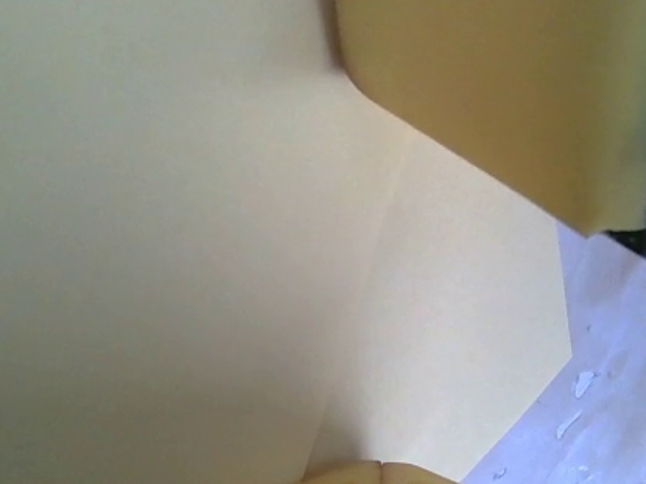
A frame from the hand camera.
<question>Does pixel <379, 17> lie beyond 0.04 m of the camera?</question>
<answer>Yes.</answer>
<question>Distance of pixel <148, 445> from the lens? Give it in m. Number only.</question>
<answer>0.070</answer>
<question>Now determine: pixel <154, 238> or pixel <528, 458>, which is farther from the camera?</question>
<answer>pixel <528, 458></answer>
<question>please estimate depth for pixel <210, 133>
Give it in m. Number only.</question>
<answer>0.067</answer>
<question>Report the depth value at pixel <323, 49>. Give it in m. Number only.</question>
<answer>0.074</answer>
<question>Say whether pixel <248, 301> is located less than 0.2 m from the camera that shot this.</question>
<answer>Yes.</answer>
